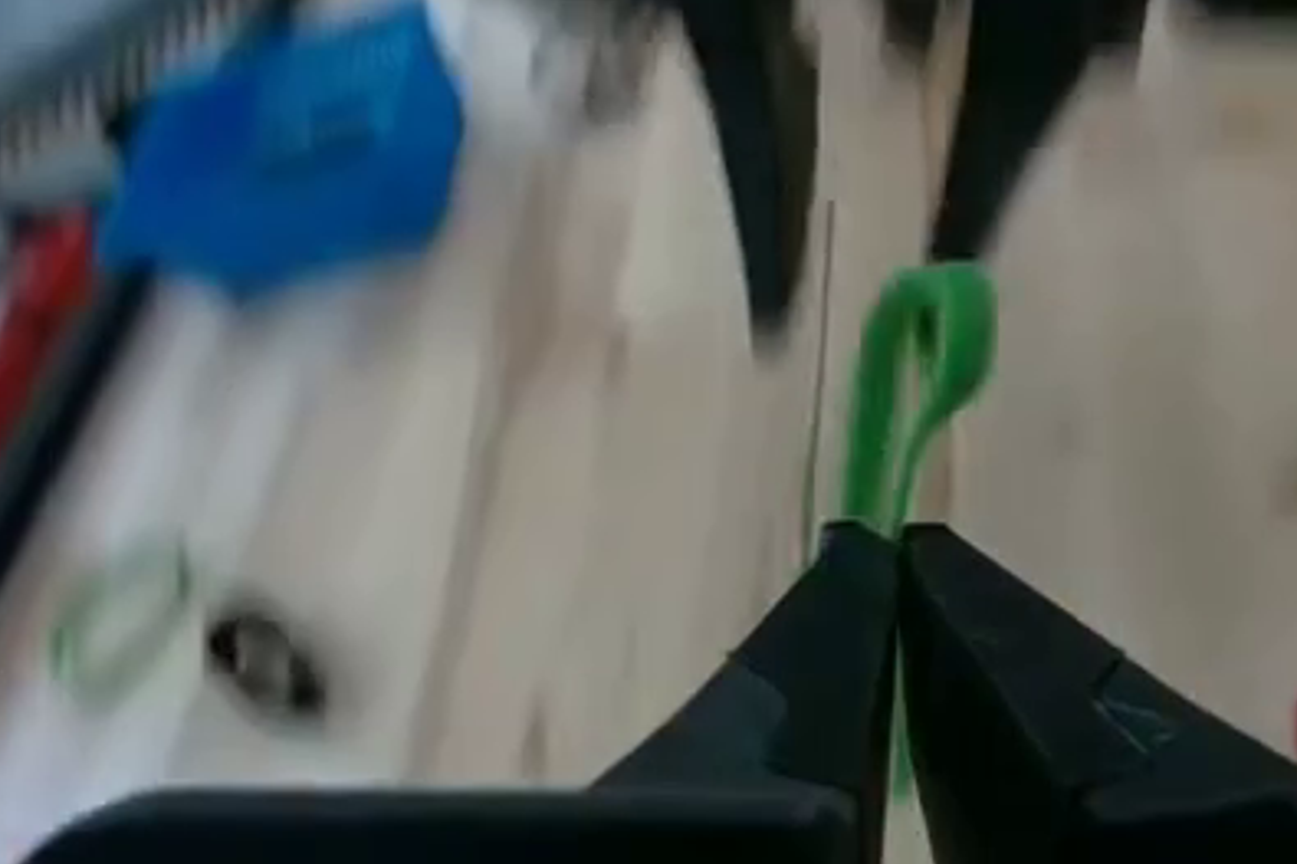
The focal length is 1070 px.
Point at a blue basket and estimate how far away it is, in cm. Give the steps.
Location: (244, 208)
Edges: (113, 207), (458, 111)
Apparent span = √((458 - 113)² + (207 - 111)²) = 358 px
True span ≈ 15.8 cm
Depth = focal length × true span / apparent span = 1070 × 15.8 / 358 = 47.2 cm
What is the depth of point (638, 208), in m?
0.434
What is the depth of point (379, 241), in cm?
46.7
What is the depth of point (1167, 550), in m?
0.283
